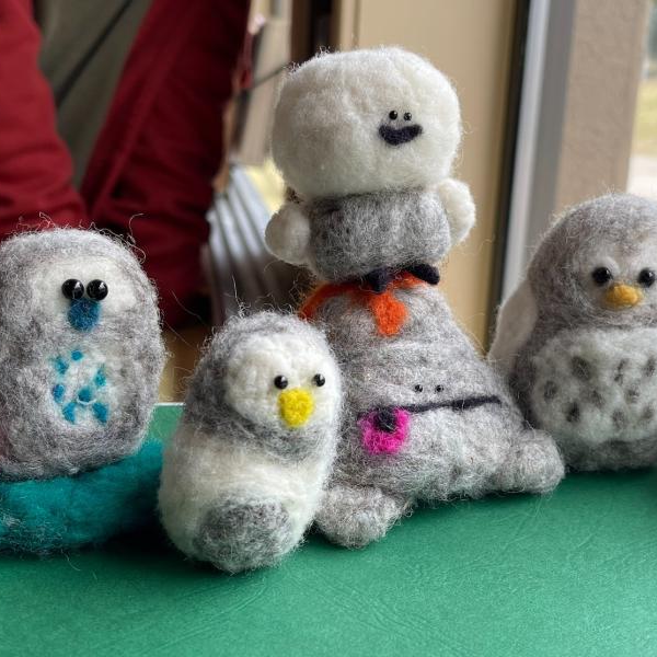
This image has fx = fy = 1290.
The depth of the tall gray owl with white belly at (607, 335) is 357 millimetres.
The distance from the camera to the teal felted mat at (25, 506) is 324 millimetres.
